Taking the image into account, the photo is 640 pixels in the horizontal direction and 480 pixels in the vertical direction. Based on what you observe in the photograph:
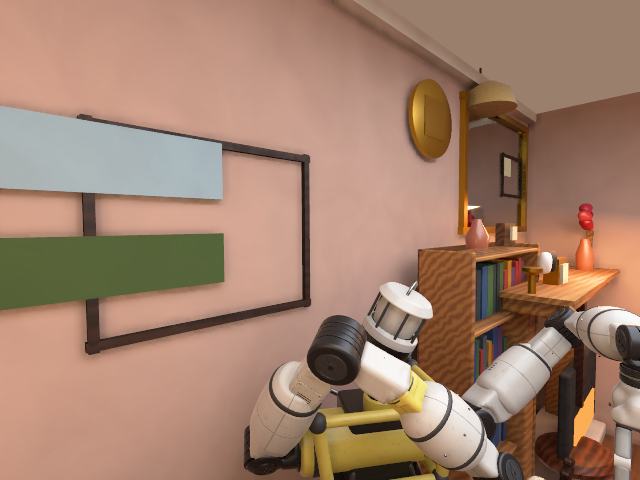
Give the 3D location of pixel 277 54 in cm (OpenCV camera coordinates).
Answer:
(-15.8, -68.9, 124.8)

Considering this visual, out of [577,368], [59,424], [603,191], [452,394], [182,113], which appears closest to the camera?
[452,394]

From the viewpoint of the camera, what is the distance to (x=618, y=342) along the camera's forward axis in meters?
0.837

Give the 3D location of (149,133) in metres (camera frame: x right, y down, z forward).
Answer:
(-0.477, -0.298, 0.939)

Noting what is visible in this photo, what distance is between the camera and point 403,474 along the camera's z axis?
41.11 inches

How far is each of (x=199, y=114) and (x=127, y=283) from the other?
0.552 m

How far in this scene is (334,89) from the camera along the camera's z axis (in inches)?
57.16

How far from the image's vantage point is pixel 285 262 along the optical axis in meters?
1.300

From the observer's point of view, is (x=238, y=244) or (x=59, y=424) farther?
(x=238, y=244)

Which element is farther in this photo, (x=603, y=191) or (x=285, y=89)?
(x=603, y=191)

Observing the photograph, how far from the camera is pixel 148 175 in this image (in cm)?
94.1

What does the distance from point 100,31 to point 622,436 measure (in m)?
1.626

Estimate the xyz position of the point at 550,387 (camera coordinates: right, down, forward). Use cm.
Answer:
(203.6, 130.3, 296.7)

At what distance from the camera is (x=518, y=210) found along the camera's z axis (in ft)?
10.026

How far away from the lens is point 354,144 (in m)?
1.548

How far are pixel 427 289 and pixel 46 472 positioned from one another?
150.5cm

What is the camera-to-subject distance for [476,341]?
5.630 ft

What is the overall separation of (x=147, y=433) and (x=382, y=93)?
1683 mm

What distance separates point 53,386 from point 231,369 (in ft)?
1.605

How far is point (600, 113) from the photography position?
109.92 inches

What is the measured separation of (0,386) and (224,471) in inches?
28.38

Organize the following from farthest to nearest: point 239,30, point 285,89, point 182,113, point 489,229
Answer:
point 489,229
point 285,89
point 239,30
point 182,113
